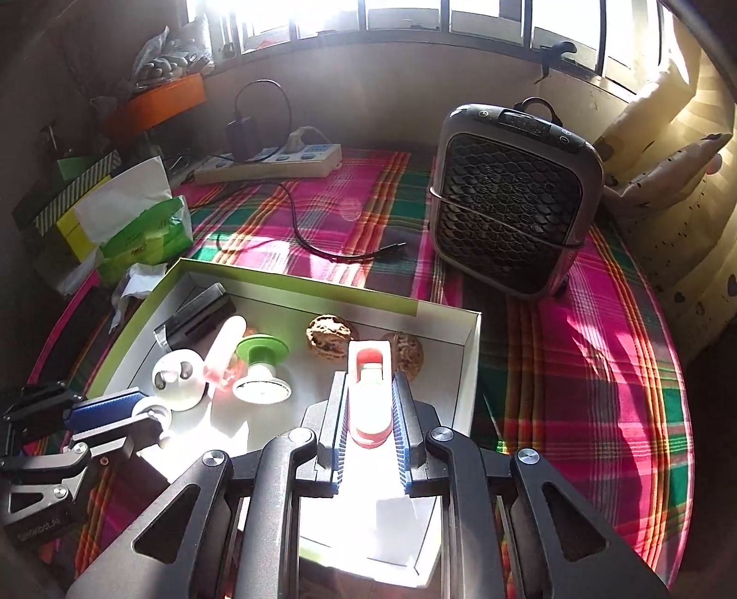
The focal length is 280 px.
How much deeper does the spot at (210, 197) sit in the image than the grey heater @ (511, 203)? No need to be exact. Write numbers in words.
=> Two hundred three millimetres.
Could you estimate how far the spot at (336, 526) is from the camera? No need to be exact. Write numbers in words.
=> One hundred sixteen millimetres.
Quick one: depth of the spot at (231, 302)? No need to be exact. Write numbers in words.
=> One hundred ninety-six millimetres.
